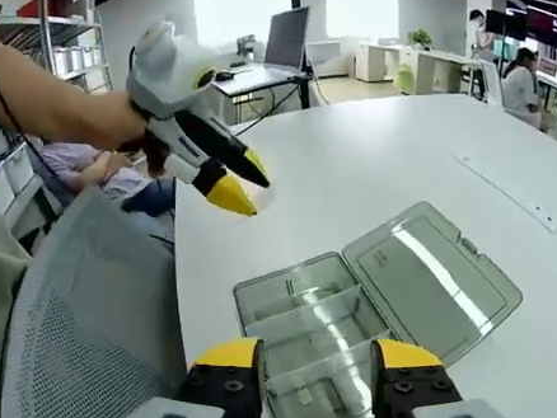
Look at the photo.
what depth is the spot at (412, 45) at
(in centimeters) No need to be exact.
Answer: 322 cm
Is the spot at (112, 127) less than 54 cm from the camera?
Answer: Yes
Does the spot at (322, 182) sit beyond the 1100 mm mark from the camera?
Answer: No
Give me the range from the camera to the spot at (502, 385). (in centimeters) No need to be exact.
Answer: 15 cm
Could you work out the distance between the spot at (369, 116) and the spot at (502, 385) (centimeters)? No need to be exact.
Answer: 74 cm
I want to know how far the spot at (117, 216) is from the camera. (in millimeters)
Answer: 311 mm
